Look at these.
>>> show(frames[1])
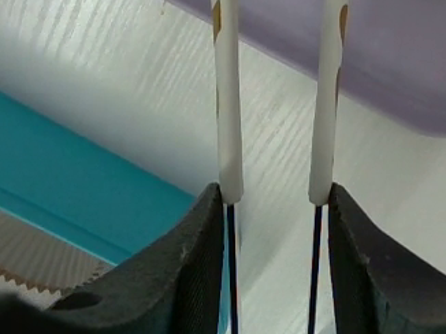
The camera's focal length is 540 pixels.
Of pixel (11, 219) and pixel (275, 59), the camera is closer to pixel (275, 59).
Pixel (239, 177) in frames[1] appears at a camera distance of 14.1 centimetres.
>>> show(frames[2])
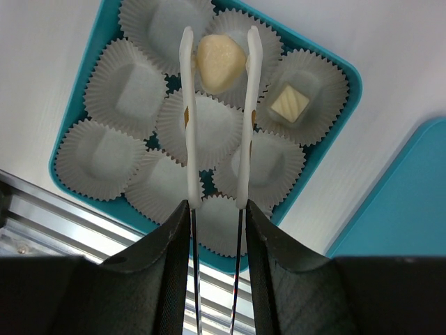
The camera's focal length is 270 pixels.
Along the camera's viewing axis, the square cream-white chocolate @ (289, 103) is 22.2 centimetres out.
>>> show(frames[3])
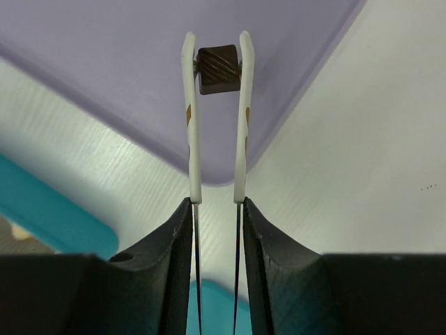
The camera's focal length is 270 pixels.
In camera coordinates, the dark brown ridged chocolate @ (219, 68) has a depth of 15.9 centimetres.
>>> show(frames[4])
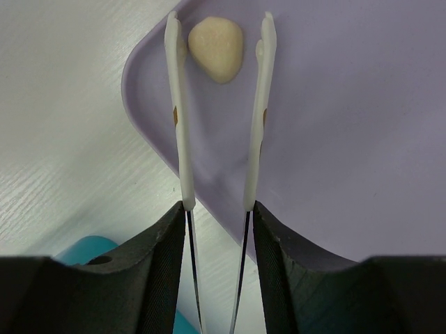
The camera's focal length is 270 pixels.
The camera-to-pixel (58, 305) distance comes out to 3.7 centimetres.
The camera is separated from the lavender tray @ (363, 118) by 16.0 centimetres.
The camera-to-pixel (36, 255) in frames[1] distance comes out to 25.7 centimetres.
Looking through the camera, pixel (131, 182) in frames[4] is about 18.3 centimetres away.
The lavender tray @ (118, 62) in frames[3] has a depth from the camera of 22.8 centimetres.
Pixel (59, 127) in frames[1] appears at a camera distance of 25.1 centimetres.
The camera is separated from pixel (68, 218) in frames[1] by 21.5 centimetres.
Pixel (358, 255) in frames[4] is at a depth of 18.9 centimetres.
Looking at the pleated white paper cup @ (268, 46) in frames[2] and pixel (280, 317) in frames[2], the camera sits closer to pixel (280, 317) in frames[2].
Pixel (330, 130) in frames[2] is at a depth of 21.2 centimetres.
